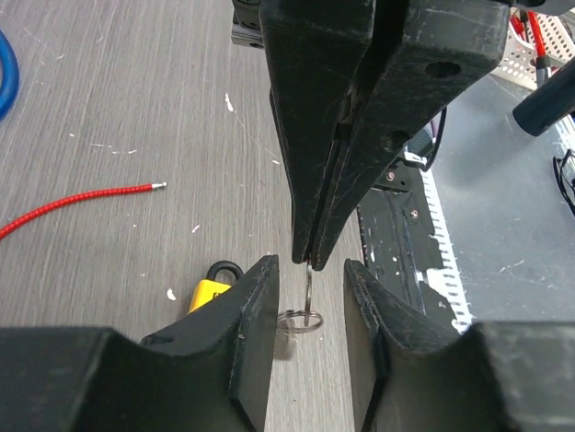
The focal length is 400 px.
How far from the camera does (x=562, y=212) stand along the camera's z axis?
0.61m

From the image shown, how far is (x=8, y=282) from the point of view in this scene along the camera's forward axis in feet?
0.97

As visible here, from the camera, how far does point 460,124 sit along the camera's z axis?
2.039ft

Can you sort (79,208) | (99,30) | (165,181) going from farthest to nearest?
(99,30)
(165,181)
(79,208)

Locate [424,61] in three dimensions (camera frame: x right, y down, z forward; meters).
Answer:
(0.029, -0.032, 0.081)

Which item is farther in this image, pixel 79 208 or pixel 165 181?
pixel 165 181

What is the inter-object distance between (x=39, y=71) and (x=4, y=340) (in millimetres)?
433

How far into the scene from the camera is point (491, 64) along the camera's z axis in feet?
0.26

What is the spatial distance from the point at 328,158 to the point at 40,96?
356 millimetres

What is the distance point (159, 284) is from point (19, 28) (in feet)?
0.96

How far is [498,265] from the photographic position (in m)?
0.49

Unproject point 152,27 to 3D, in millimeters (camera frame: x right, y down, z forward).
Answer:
(-156, -220, 472)

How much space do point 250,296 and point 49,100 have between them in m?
0.37

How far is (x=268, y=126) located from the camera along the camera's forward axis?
0.46m

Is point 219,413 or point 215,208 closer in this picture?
point 219,413

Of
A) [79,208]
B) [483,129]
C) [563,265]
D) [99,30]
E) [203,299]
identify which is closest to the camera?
[203,299]

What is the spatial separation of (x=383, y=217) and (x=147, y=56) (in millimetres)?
320

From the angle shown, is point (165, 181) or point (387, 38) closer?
point (387, 38)

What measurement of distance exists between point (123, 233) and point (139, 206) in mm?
29

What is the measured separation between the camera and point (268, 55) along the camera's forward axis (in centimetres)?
8.9

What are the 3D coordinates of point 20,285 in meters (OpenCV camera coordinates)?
(-0.190, 0.049, 0.296)

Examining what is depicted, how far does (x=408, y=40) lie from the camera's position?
0.08 metres

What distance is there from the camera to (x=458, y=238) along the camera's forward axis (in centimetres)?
49.0
